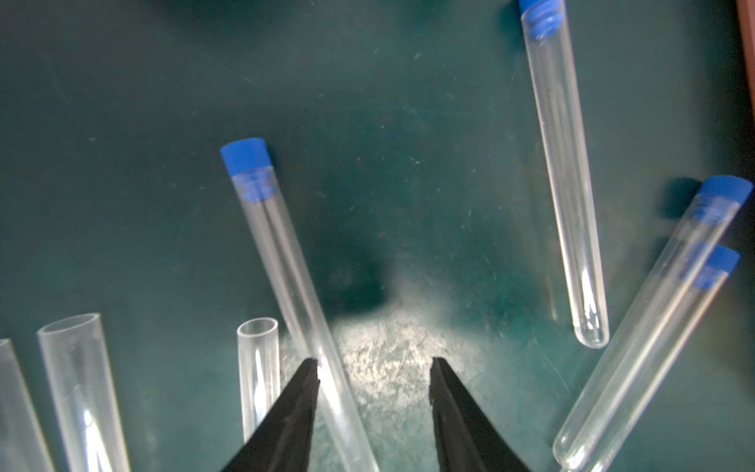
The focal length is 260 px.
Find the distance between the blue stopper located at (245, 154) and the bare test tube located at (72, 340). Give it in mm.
95 millimetres
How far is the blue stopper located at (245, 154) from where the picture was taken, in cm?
10.3 centimetres
